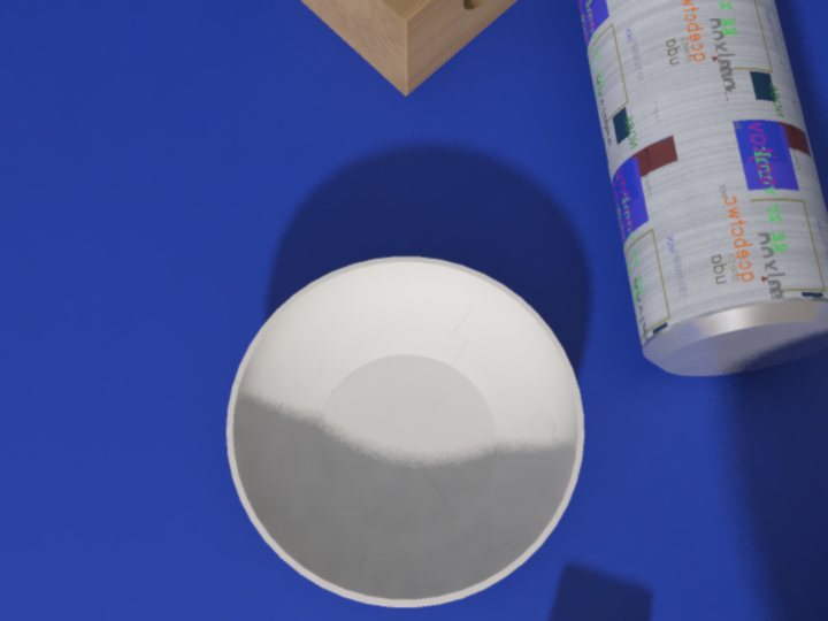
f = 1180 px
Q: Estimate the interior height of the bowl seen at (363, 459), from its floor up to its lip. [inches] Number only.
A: 0.9
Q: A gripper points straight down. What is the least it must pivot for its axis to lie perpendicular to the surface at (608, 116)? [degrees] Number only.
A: 80
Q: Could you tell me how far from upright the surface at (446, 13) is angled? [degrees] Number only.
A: 0
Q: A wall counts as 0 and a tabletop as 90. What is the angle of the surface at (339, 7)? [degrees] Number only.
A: 0
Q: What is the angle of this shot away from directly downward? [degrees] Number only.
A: 19
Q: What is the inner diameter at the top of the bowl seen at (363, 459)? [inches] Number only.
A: 3.5
